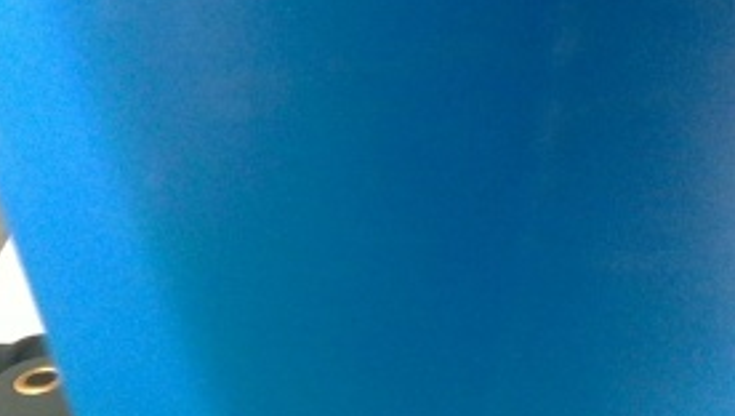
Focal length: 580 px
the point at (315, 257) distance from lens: 39 mm.
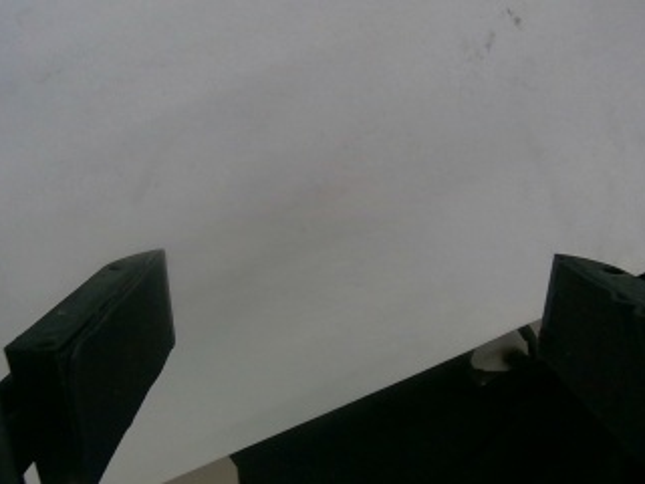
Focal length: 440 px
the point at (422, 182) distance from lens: 180 mm.
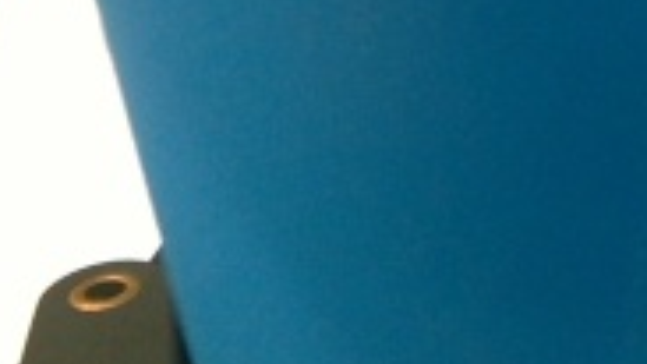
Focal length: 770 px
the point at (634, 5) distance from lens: 37 mm.
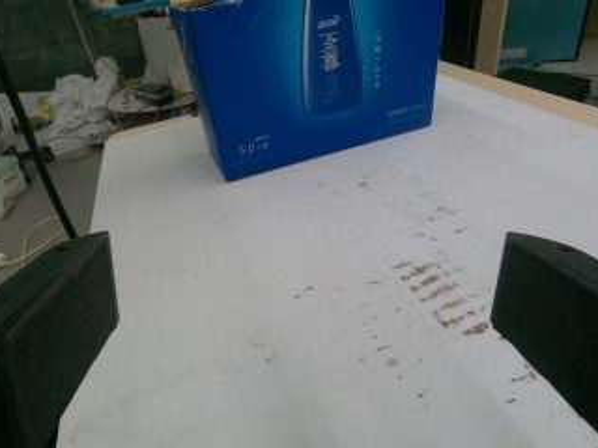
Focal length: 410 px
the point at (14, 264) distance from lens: 1566 mm.
